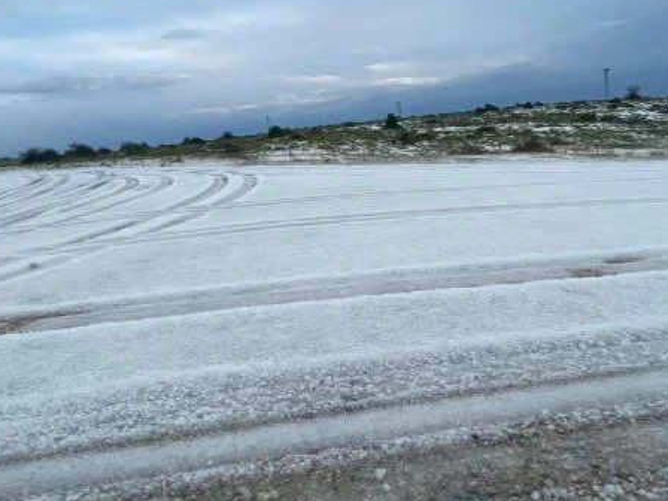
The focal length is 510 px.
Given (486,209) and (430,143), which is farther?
(430,143)

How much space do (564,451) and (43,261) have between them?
6155mm

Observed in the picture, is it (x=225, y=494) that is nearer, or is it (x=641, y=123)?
(x=225, y=494)

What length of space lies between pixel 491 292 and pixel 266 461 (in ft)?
8.63

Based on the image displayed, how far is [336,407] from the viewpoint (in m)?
2.87

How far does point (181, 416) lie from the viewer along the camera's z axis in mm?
2841

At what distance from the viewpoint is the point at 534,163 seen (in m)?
14.5

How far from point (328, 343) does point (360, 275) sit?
1543mm

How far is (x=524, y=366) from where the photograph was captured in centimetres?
323

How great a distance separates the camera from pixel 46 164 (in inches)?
1218

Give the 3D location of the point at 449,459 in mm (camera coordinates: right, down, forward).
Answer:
(533, 972, 2456)

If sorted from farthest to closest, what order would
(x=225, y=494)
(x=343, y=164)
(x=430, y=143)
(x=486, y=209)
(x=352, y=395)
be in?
(x=430, y=143)
(x=343, y=164)
(x=486, y=209)
(x=352, y=395)
(x=225, y=494)

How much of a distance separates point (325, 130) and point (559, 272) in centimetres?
3192

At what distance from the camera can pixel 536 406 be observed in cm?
283

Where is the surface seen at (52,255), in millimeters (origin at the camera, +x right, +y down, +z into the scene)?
(-3751, 64, 6589)

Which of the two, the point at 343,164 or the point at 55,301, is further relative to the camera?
the point at 343,164

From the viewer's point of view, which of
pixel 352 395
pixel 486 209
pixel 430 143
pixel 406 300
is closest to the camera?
pixel 352 395

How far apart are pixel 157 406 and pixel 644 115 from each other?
106ft

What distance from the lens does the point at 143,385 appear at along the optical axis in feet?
10.4

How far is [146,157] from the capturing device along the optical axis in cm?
2753

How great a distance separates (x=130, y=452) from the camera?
2.58m

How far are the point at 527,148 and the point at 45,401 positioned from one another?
58.1ft

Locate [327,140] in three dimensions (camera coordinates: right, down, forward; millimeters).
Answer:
(-382, -5549, 25267)
